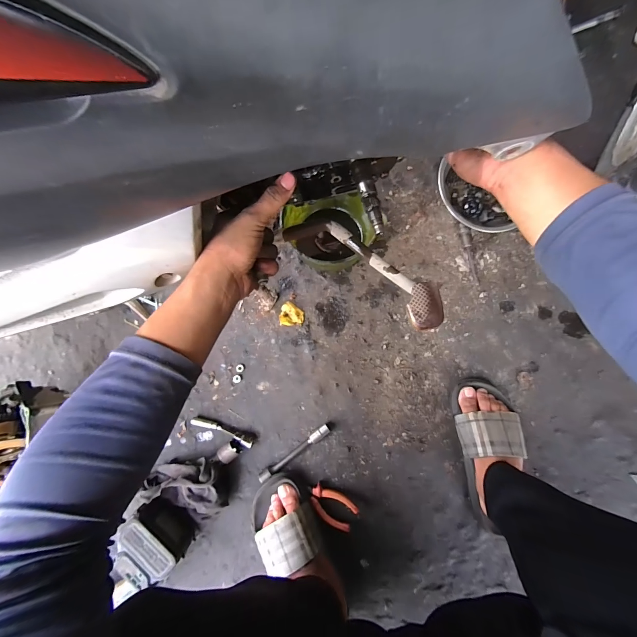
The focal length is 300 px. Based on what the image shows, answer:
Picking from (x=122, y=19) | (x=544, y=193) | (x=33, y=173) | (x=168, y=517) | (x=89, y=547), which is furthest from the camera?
(x=168, y=517)

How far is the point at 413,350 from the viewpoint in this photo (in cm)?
60.1

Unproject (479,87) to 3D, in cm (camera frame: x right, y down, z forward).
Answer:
(9.5, -13.6, 17.6)

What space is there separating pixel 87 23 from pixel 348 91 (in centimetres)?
11.1

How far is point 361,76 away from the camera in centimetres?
15.2

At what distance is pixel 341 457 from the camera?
1.889ft

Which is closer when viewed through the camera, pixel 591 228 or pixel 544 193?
pixel 591 228

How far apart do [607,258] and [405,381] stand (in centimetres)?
41.0

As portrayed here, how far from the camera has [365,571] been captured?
1.812 ft

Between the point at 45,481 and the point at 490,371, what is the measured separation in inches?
25.88

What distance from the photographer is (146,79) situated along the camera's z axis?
0.119 metres

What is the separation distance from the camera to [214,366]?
0.622 meters

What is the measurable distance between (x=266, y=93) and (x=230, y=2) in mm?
33

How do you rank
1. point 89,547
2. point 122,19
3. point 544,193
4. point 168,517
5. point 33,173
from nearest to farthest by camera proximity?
point 122,19, point 33,173, point 89,547, point 544,193, point 168,517

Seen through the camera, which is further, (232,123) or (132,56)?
(232,123)

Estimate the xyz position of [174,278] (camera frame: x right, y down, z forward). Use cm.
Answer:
(-14.4, -4.0, 29.8)

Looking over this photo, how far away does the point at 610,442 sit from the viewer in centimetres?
57.0

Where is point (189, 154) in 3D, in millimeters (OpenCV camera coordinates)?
(-68, -86, 157)

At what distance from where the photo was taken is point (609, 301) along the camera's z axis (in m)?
0.226

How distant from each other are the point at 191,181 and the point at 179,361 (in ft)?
0.477

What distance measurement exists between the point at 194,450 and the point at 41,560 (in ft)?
1.352

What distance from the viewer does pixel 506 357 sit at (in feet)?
1.950

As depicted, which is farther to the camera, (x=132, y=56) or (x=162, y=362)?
(x=162, y=362)
